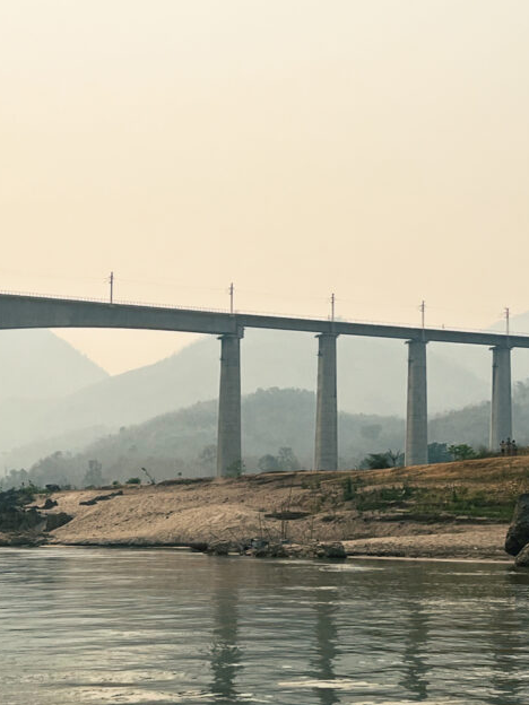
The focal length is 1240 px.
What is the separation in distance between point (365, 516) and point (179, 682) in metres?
39.9

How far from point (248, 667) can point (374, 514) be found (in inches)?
1524

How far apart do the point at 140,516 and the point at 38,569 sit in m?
26.8

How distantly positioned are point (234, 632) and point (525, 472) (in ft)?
125

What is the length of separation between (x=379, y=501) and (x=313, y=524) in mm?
3140

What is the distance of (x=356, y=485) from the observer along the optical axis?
60.0m

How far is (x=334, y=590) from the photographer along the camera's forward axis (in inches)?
1077

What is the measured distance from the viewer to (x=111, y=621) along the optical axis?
68.1 ft

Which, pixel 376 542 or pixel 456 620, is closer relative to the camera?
pixel 456 620

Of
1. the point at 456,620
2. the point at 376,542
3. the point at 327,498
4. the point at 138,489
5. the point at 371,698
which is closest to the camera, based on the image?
the point at 371,698

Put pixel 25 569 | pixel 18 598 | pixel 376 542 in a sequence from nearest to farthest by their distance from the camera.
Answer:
pixel 18 598 → pixel 25 569 → pixel 376 542

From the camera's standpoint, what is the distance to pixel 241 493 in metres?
65.9

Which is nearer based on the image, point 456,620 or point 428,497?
point 456,620

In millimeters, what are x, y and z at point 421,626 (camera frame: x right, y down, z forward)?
(2470, 4323, 19208)

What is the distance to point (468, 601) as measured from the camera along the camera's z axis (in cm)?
2372

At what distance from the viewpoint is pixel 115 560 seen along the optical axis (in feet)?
148

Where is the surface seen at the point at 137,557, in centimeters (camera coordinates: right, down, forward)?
(-499, 805, 4807)

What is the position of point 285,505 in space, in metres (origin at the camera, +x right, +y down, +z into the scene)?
(1.00, 7.36, 58.93)

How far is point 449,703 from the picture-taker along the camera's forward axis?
11.7 meters

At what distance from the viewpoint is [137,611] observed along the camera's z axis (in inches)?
896

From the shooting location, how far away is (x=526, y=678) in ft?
43.8

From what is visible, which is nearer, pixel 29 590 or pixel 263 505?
pixel 29 590

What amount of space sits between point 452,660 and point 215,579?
17.9 m
